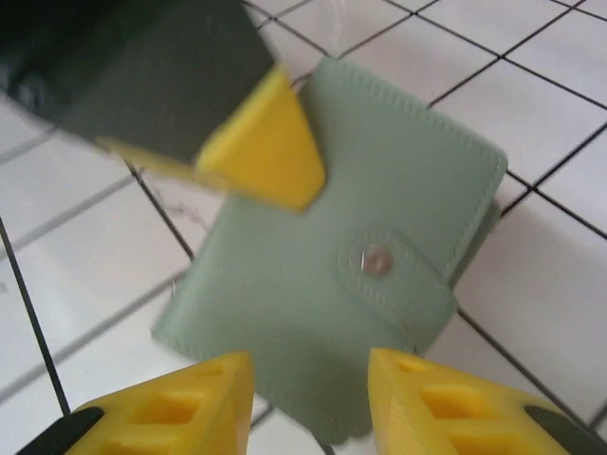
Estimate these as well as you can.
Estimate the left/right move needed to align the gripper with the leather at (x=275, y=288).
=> left 1 cm
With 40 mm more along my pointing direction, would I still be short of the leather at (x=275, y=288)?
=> no
